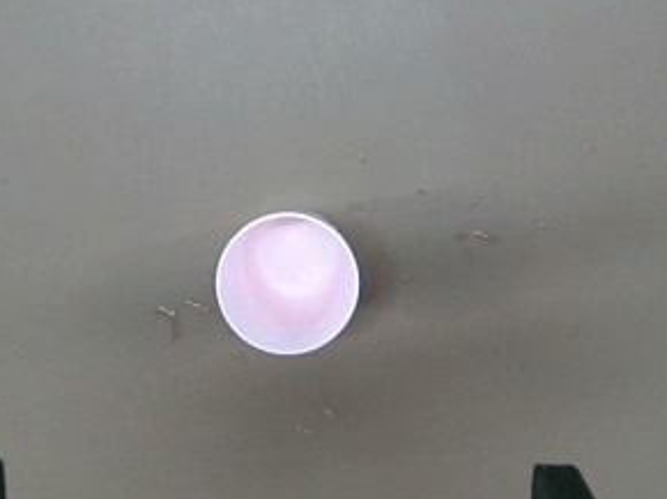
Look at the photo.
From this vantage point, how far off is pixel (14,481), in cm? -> Maybe 58.9 cm.
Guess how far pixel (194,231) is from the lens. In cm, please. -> I'd estimate 55.7 cm.
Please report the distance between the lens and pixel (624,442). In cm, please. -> Its depth is about 57.5 cm.
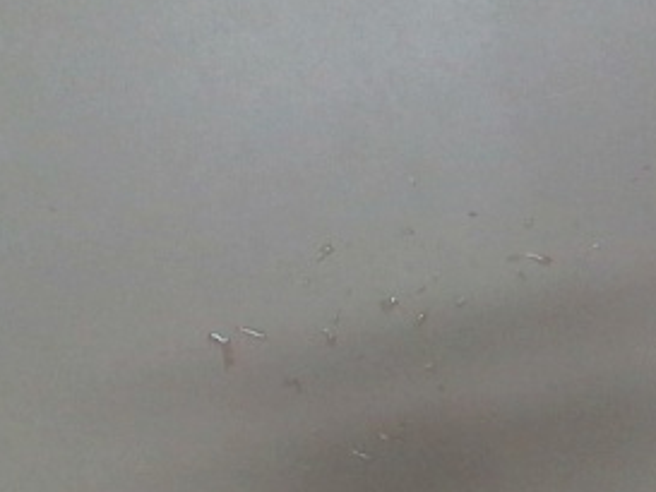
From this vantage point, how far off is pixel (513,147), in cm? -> Maybe 55.5 cm.
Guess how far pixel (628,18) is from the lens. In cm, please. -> I'd estimate 53.8 cm.
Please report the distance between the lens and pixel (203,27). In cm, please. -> Its depth is about 56.7 cm.
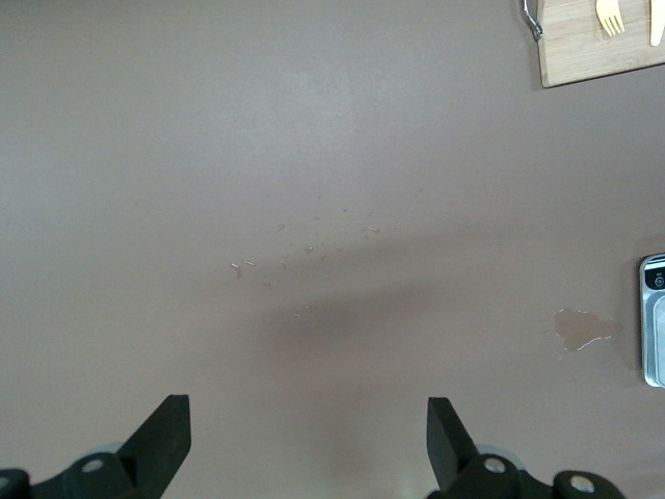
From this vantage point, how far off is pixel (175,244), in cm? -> Maybe 56.8 cm.
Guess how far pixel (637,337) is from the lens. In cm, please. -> I'd estimate 59.9 cm.
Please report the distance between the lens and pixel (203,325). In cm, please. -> Its depth is about 59.2 cm.
